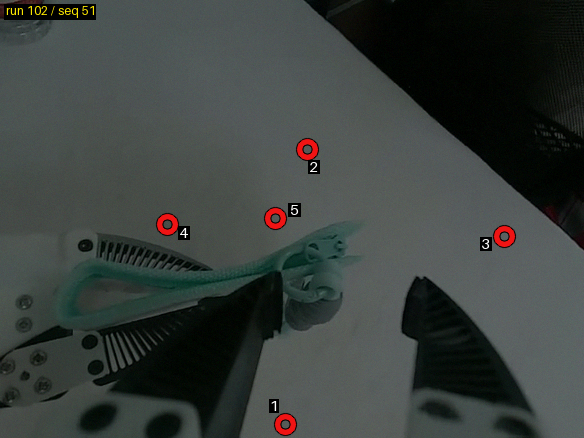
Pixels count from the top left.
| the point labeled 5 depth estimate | 392 mm |
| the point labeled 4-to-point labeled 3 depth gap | 88 mm |
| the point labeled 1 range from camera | 329 mm |
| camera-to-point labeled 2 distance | 434 mm |
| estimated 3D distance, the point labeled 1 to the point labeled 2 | 261 mm |
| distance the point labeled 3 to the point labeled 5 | 254 mm |
